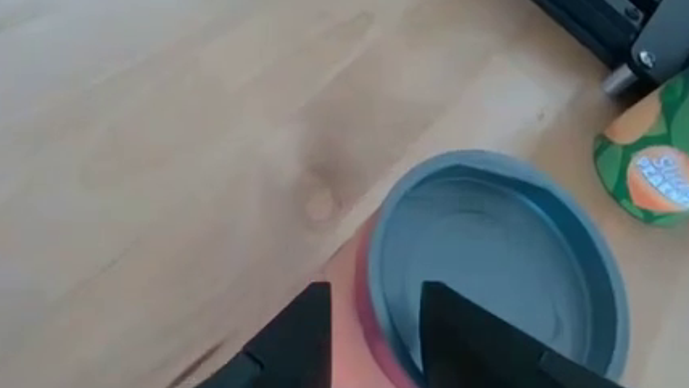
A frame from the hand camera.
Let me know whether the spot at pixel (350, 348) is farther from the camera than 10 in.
no
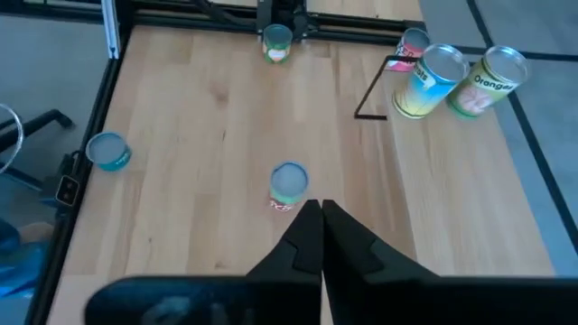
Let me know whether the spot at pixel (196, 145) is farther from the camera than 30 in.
no
